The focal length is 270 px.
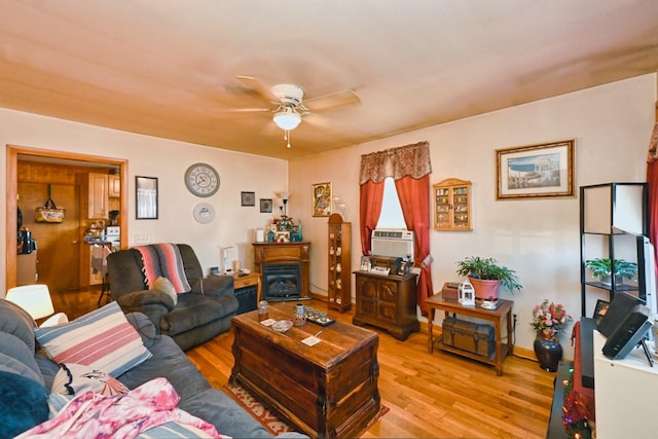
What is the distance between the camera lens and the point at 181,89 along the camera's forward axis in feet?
7.36

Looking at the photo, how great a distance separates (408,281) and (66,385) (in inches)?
112

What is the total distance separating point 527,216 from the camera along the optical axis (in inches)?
103

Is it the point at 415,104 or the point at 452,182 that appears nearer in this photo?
the point at 415,104

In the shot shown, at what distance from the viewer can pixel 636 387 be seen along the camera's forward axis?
3.71 feet

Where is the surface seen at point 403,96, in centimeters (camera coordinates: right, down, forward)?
(65, -108, 239)

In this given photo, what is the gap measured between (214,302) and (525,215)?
3.27m

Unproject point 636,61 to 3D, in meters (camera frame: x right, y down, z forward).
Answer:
(2.13, -1.09, 1.89)

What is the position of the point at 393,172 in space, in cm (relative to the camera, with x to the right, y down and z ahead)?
(83, -61, 354)

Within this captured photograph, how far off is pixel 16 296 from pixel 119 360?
79 cm

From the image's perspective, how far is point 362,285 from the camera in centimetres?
336

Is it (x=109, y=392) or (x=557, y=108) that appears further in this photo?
(x=557, y=108)

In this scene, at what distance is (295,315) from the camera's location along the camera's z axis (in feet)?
7.20

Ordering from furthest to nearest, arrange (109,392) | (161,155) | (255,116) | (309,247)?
(309,247)
(161,155)
(255,116)
(109,392)

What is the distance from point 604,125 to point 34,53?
419 centimetres

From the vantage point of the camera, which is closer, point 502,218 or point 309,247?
point 502,218

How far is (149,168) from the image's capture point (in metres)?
3.55

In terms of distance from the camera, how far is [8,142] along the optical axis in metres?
2.68

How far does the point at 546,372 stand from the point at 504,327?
46 cm

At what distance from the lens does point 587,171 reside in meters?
2.32

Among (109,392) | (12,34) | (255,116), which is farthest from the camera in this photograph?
(255,116)

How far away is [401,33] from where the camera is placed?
5.17 ft

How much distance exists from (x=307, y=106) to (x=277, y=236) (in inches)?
105
